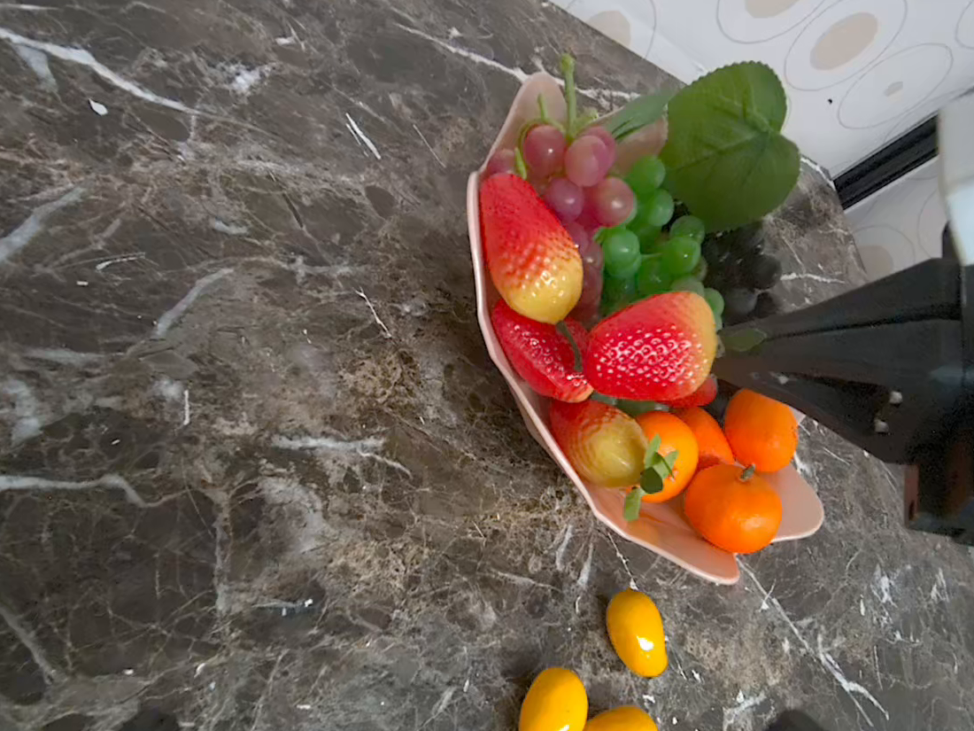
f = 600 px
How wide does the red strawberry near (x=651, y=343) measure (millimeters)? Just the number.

48

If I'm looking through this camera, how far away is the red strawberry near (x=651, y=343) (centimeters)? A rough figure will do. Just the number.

22

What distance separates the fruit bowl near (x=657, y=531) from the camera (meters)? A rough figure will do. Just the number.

0.27

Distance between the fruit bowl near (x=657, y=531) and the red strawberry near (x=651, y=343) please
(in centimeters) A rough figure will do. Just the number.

9

